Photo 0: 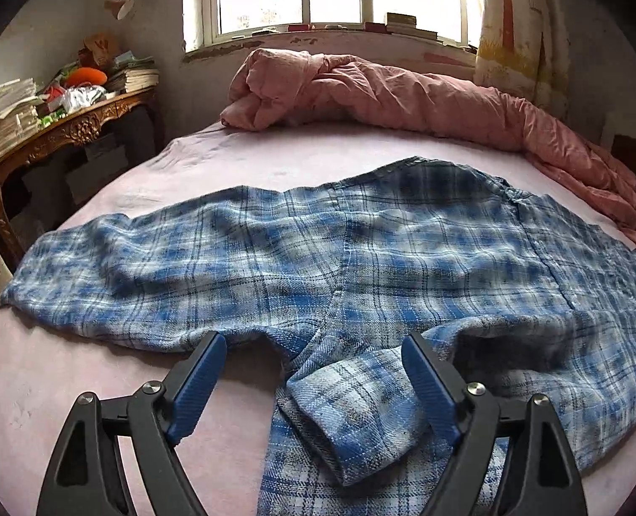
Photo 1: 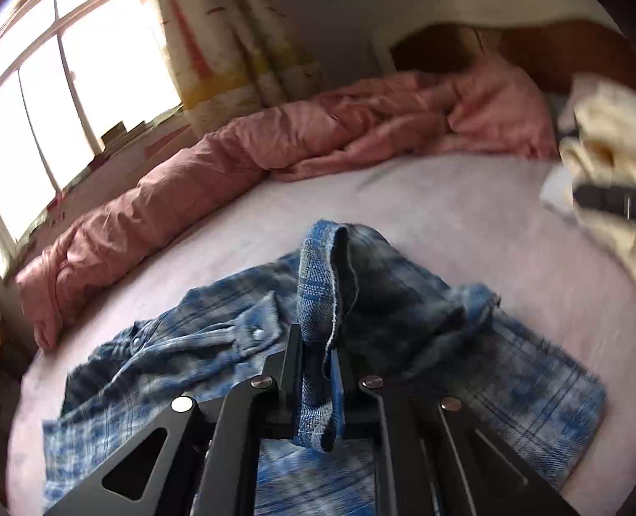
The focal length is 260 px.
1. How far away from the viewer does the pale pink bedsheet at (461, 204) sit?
31.9 centimeters
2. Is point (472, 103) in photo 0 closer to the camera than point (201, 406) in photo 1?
no
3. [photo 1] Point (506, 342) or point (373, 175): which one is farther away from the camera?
point (373, 175)
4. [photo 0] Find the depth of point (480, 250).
23.7 centimeters
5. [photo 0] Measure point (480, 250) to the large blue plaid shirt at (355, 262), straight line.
14.6 centimeters
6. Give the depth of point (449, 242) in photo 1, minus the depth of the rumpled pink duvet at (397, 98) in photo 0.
-32.7 centimeters
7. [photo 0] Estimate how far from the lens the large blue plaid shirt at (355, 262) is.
21.2 centimeters
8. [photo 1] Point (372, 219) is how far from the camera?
36.4 centimeters
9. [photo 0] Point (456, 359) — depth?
14.0 centimeters
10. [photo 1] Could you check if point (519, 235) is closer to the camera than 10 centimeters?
no
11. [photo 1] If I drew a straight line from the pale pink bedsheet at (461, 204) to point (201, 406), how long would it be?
36.9 centimeters
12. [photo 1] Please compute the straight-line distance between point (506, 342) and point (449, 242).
15.3 centimeters
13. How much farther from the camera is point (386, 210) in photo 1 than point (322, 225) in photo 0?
11.9 centimeters
